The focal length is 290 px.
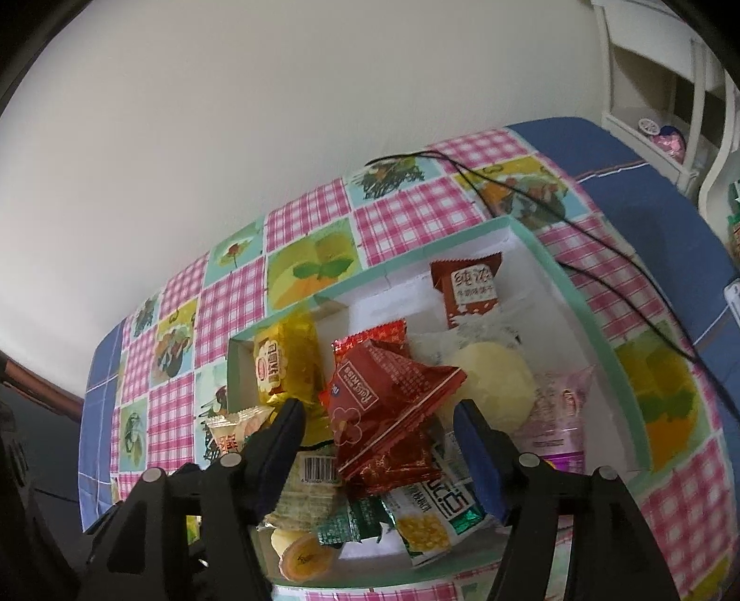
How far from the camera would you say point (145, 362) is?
14.11 inches

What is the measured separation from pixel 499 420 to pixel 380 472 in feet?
0.24

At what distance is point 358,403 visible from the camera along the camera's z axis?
131 millimetres

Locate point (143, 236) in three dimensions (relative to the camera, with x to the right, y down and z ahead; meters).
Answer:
(-0.391, -0.122, 0.379)

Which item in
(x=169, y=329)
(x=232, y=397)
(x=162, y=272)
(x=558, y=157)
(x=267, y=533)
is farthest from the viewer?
(x=162, y=272)

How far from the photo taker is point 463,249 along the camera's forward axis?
0.24m

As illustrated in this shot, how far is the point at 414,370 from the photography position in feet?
0.43

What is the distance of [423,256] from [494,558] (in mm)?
229

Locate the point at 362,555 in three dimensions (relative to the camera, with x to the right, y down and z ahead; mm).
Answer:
(-7, 179, 145)

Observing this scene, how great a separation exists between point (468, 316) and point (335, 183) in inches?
11.29

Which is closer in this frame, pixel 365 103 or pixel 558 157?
pixel 558 157

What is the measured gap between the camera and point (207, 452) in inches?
9.39

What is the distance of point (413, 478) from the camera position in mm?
139

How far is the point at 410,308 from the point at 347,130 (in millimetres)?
268

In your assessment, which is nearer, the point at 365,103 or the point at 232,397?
the point at 232,397

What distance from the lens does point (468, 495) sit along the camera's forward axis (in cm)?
12.8

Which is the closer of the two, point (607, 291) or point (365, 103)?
point (607, 291)

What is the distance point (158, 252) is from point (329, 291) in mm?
382

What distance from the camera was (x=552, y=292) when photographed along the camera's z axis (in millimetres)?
191

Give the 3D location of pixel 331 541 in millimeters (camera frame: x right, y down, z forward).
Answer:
(-25, 148, 131)

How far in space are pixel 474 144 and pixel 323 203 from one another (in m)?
0.22

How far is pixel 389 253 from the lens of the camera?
0.913 ft

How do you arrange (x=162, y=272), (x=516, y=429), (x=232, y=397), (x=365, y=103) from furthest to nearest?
(x=162, y=272)
(x=365, y=103)
(x=232, y=397)
(x=516, y=429)
